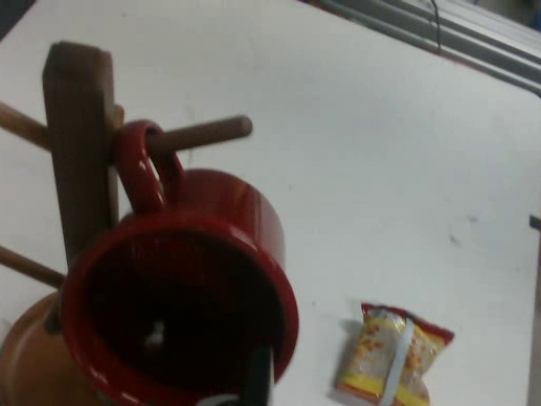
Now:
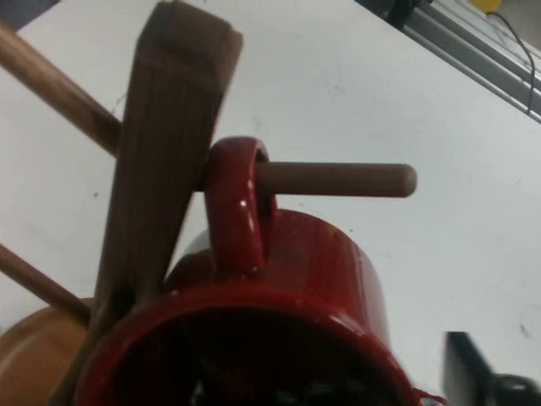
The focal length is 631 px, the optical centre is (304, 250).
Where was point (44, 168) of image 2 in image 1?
[15, 187]
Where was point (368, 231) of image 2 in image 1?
[305, 183]
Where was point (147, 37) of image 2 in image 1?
[46, 68]
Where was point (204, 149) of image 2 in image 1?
[104, 133]
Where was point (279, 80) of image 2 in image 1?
[203, 69]
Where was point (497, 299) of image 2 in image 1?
[427, 218]
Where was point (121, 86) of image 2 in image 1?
hidden
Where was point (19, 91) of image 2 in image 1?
out of view
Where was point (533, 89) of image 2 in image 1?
[439, 27]
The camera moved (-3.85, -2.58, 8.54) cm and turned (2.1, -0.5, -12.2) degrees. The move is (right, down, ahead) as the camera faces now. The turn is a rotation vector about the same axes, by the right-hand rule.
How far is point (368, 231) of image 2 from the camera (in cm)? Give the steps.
In image 1: (305, 183)
Lens distortion: small
Without the rotation = (305, 183) rotated by (-2.1, 0.5, 12.2) degrees = (322, 208)
Disparity in x = 322 - 368 = -46 px
Pixels from centre = 322 - 304 = 18 px
Depth = (focal length × move right - pixels from centre × move ahead) / disparity = (631 × (-3.85) - 18 × 8.54) / (-46) = (-2429.35 - 153.72) / (-46) = -2583.07 / (-46) = 56.2 cm
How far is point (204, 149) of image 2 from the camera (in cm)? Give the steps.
In image 1: (104, 133)
Lens distortion: small
Without the rotation = (104, 133) rotated by (-2.1, 0.5, 12.2) degrees = (138, 118)
Disparity in x = 138 - 204 = -66 px
Pixels from centre = 138 - 304 = -166 px
Depth = (focal length × move right - pixels from centre × move ahead) / disparity = (631 × (-3.85) - (-166) × 8.54) / (-66) = (-2429.35 - (-1417.64)) / (-66) = -1011.71 / (-66) = 15.3 cm
